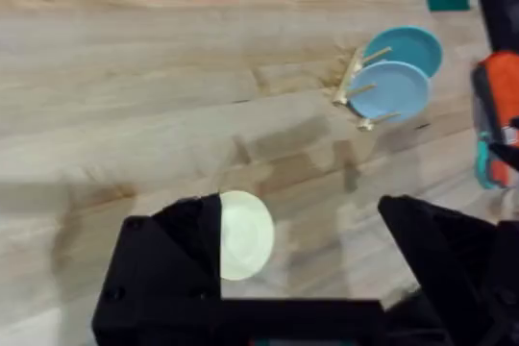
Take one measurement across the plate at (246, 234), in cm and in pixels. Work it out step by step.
Actual span ~ 11.3 cm
Opposite edges: (246, 192), (247, 278)
Span in pixels = sqrt((247 - 246)**2 + (278 - 192)**2) = 86 px
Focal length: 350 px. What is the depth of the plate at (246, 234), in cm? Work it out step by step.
Distance = focal length * actual span / span in pixels = 350 * 11.3 / 86 = 46.0 cm
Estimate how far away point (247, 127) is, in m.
0.492
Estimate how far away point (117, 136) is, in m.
0.407
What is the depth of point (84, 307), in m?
0.370
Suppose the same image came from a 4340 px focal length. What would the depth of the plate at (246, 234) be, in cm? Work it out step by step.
Distance = focal length * actual span / span in pixels = 4340 * 11.3 / 86 = 570.3 cm
